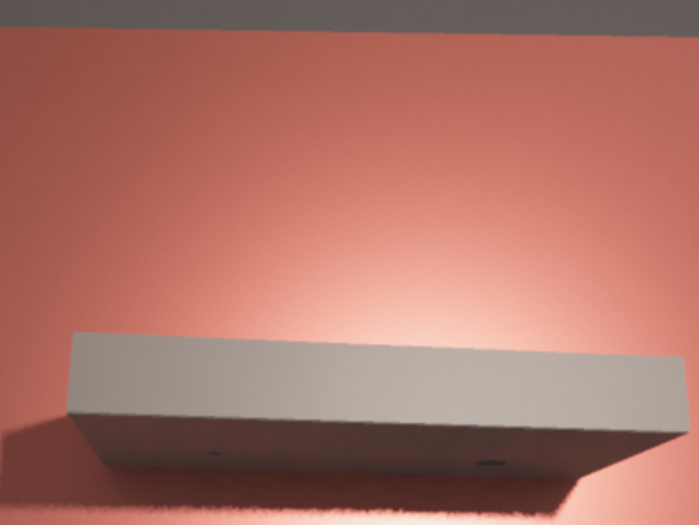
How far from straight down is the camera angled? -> 22 deg
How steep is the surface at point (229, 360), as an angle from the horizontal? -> 0 deg
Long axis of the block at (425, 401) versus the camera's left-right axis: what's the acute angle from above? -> 0 deg
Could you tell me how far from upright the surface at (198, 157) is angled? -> 90 deg
